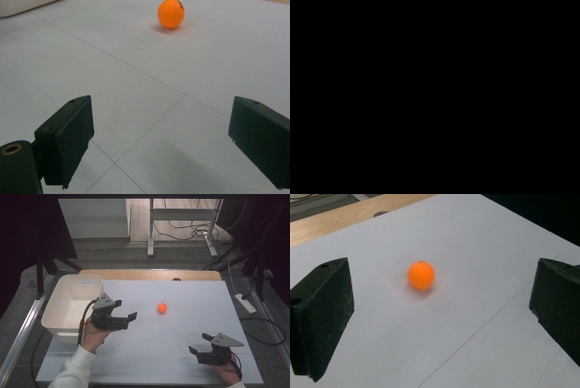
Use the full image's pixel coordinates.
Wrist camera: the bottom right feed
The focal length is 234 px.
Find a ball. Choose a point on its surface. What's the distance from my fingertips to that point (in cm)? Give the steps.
Where the fingertips would meet: at (437, 282), depth ≈ 10.8 cm
Ball: at (421, 275), depth ≈ 32.5 cm
Forward = object depth - fingertip depth = 32.5 - 10.8 = 21.7 cm
Right of the fingertips ≈ -1.3 cm
Down from the fingertips ≈ -1.9 cm
Distance = sqrt(forward^2 + right^2 + down^2) = sqrt(21.7^2 + (-1.3)^2 + (-1.9)^2) = 21.8 cm
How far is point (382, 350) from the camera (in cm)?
27.7
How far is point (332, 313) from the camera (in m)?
0.085
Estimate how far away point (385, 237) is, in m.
0.424
